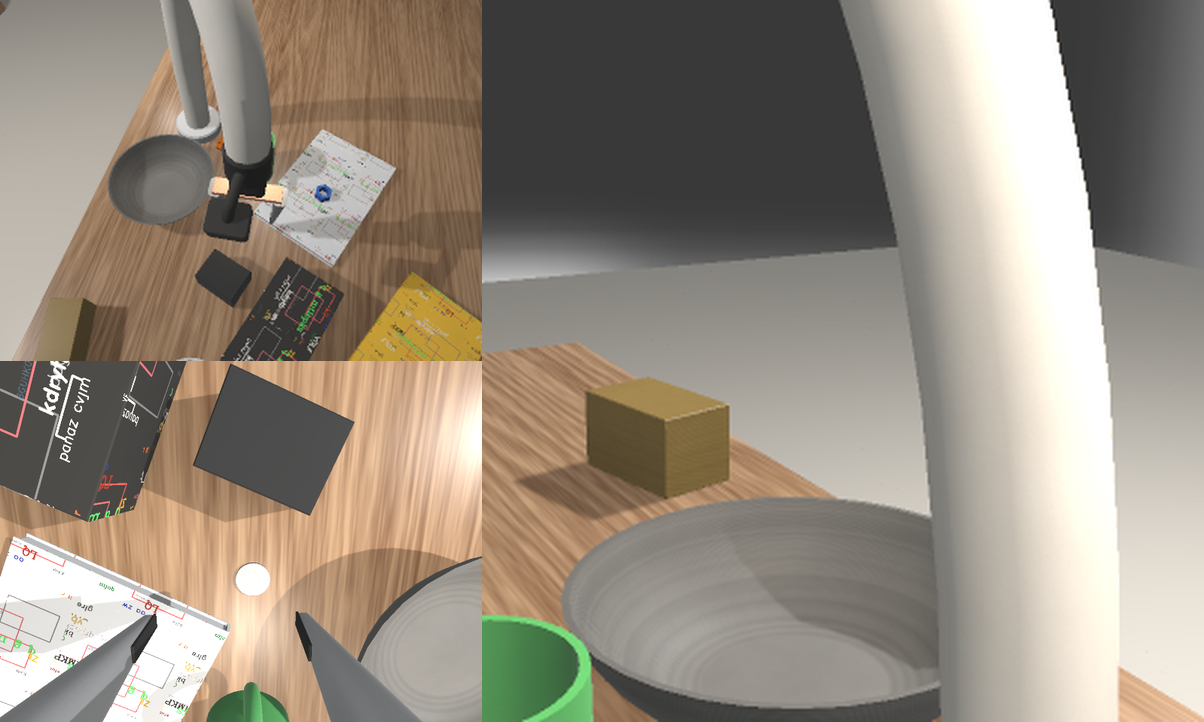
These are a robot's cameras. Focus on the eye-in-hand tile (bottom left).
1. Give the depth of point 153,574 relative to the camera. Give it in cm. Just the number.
19.2
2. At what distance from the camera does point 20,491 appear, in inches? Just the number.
4.8
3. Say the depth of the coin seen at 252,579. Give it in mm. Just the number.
191
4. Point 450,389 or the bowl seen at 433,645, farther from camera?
bowl seen at 433,645
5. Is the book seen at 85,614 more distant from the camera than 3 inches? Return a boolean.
True
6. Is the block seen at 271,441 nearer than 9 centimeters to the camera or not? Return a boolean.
False
